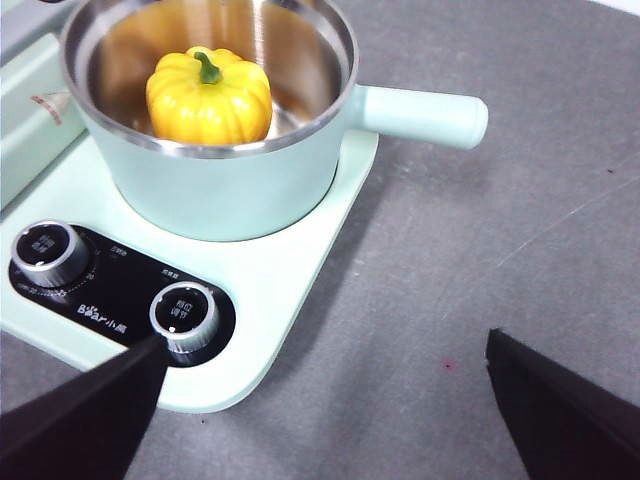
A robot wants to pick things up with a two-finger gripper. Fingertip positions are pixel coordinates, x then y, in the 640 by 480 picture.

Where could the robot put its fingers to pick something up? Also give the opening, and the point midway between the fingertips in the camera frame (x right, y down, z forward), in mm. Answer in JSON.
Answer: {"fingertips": [[35, 211], [80, 312]], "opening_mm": 76, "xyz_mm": [-154, 12, 258]}

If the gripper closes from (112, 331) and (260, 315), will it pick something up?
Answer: Yes

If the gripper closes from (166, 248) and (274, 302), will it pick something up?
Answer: No

